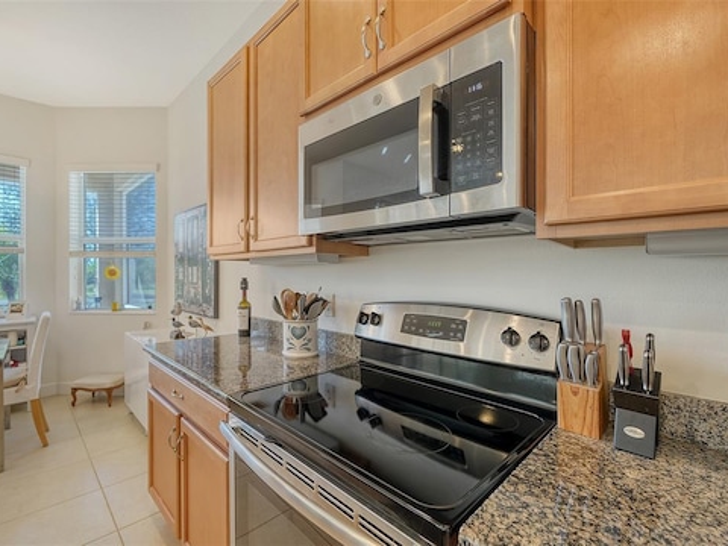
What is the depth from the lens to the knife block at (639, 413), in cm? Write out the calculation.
Edges: (639, 368), (637, 455)
Real span across the line of sight: about 17.8 cm
Span in the image = sqrt((639 - 637)^2 + (455 - 368)^2) = 87 px
Focal length: about 360 px
Distance from the camera = focal length * real span / span in the image = 360 * 17.8 / 87 = 73.7 cm
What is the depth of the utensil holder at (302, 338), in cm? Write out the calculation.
Edges: (300, 320), (300, 358)
Real span across the line of sight: about 16.4 cm
Span in the image = 358 - 320 = 38 px
Distance from the camera = focal length * real span / span in the image = 360 * 16.4 / 38 = 155.4 cm
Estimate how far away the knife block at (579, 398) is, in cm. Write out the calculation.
Edges: (590, 343), (590, 438)
Real span across the line of sight: about 21.6 cm
Span in the image = 438 - 343 = 95 px
Distance from the camera = focal length * real span / span in the image = 360 * 21.6 / 95 = 81.9 cm
